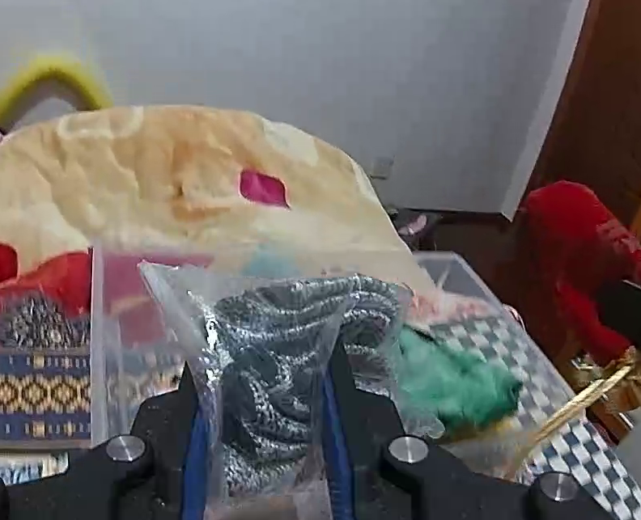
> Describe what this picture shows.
A black gripper with blue inner pads is at a clear plastic bag holding a shiny grey patterned item, with a clear plastic bin, a checked surface, a green bundle and a peach-coloured cloth around it in a room.
> I want to know how far the peach blanket near column 155, row 177 is from the camera. Use centimeters.
74.3
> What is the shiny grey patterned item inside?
It is inside a clear plastic bag.
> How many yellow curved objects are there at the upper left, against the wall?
One
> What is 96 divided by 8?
12
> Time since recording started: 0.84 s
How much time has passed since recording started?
0.84 s
